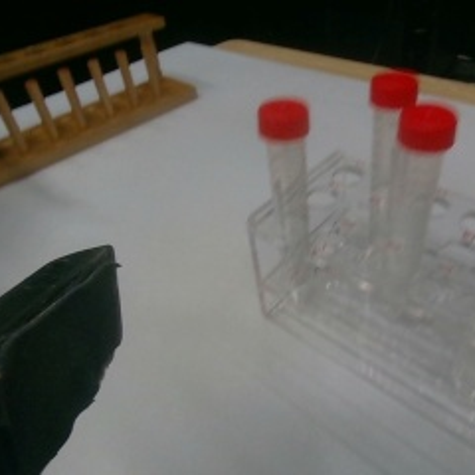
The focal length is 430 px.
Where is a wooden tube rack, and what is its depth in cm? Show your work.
Position in the image: (2, 161)
Edge pixels: (43, 43), (86, 148)
Size in pixels = √((86 - 43)² + (148 - 43)²) = 113 px
Real size ≈ 10.3 cm
Distance from the camera = focal length · real size / size in pixels = 430 · 10.3 / 113 = 39.2 cm
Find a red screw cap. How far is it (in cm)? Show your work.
Position in the image: (284, 113)
Edge pixels: (258, 119), (307, 119)
Size in pixels = 307 - 258 = 49 px
Real size ≈ 1.9 cm
Distance from the camera = focal length · real size / size in pixels = 430 · 1.9 / 49 = 16.7 cm
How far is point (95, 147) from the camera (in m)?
0.429
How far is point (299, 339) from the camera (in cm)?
23.8
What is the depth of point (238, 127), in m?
0.438
